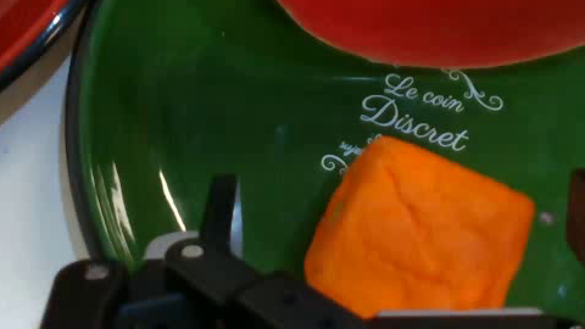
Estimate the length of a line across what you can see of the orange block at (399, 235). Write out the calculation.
Actual size: about 5.6 cm
Edges: (328, 205), (510, 283)
Apparent size = sqrt((510 - 328)^2 + (283 - 205)^2) = 198 px
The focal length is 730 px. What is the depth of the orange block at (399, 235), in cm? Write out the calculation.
Depth = focal length * actual size / apparent size = 730 * 5.6 / 198 = 20.6 cm
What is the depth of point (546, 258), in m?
0.249
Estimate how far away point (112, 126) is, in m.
0.237
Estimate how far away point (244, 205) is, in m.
0.246
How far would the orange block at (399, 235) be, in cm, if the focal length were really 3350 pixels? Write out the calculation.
Depth = focal length * actual size / apparent size = 3350 * 5.6 / 198 = 94.7 cm
